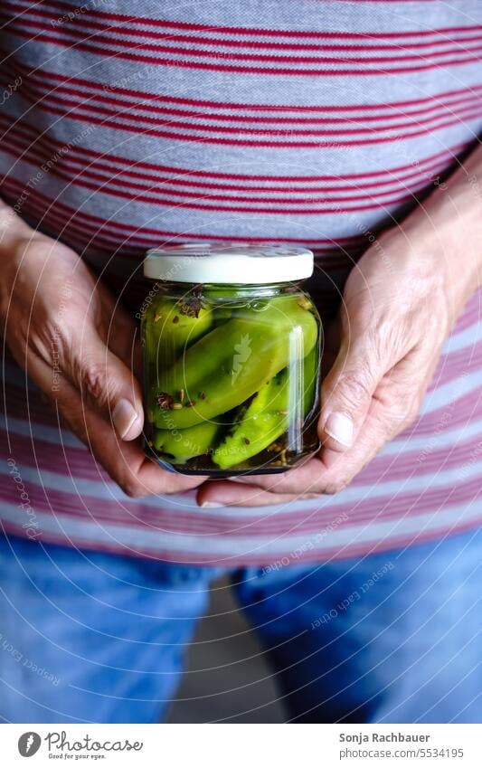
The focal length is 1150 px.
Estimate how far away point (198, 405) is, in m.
0.462
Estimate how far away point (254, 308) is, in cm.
45.6
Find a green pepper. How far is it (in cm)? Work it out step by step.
Position in the image: (232, 363)
Edge pixels: (155, 415), (310, 312)
Apparent span = √((310 - 155)² + (415 - 312)²) = 186 px
Real span ≈ 7.4 cm
Distance from the camera = focal length · real span / apparent span = 1150 · 7.4 / 186 = 45.8 cm
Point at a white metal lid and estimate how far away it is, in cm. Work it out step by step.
Position in the image: (229, 263)
Edge pixels: (144, 263), (312, 263)
Apparent span = 312 - 144 = 168 px
Real span ≈ 6.7 cm
Distance from the camera = focal length · real span / apparent span = 1150 · 6.7 / 168 = 45.9 cm
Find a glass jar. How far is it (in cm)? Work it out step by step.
Position in the image: (230, 359)
Edge pixels: (226, 243), (231, 475)
Apparent span = √((231 - 226)² + (475 - 243)²) = 232 px
Real span ≈ 9.4 cm
Distance from the camera = focal length · real span / apparent span = 1150 · 9.4 / 232 = 46.6 cm
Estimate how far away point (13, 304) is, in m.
0.555
